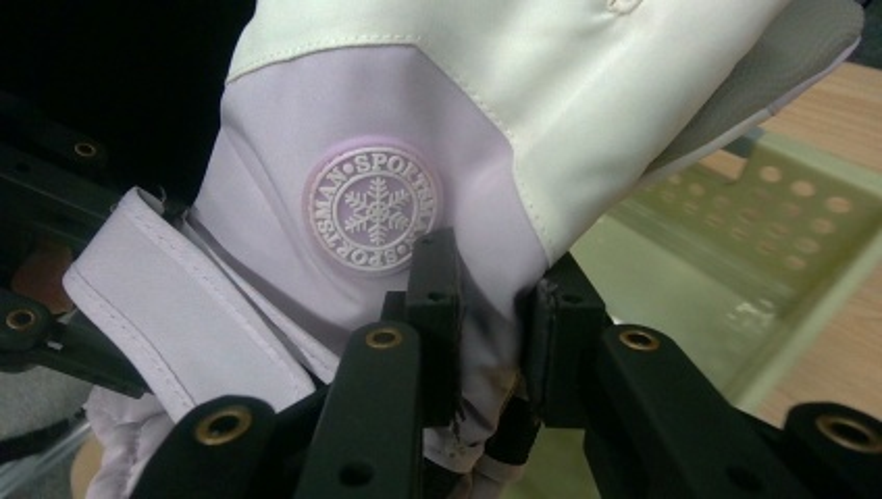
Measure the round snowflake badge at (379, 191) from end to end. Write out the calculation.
Actual span ≈ 2.6 cm
Endpoints: (333, 257), (407, 152)
Span in pixels = √((407 − 333)² + (257 − 152)²) = 128 px
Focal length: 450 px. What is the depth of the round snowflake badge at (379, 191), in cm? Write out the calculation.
Distance = focal length × actual span ÷ span in pixels = 450 × 2.6 ÷ 128 = 9.1 cm
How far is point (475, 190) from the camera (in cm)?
9.1
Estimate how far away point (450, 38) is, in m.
0.085
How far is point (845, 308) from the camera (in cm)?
24.1
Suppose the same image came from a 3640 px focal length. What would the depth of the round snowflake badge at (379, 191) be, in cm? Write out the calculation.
Distance = focal length × actual span ÷ span in pixels = 3640 × 2.6 ÷ 128 = 73.9 cm
